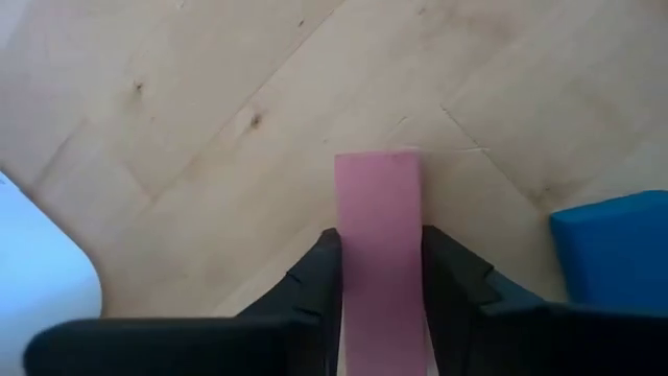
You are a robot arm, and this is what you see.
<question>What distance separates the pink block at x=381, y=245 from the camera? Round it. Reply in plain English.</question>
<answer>The camera sees the pink block at x=381, y=245 at a depth of 10 centimeters.</answer>
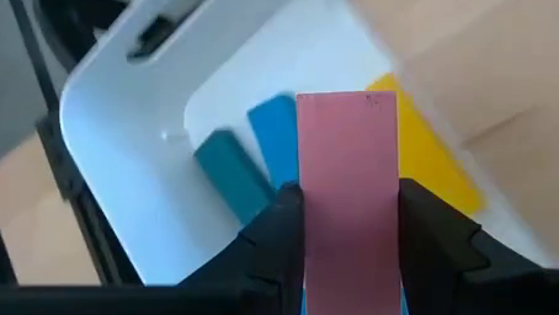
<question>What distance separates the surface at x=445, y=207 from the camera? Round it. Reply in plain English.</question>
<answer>The camera sees the surface at x=445, y=207 at a depth of 8 centimeters.</answer>
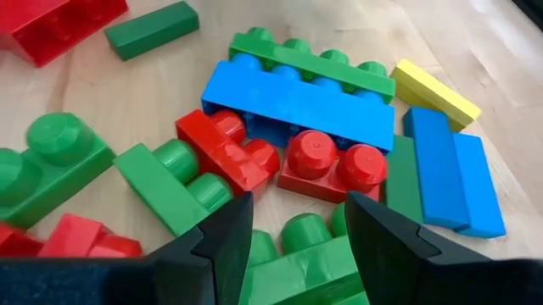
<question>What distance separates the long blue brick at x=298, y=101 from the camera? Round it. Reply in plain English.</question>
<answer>The camera sees the long blue brick at x=298, y=101 at a depth of 18 centimeters.</answer>
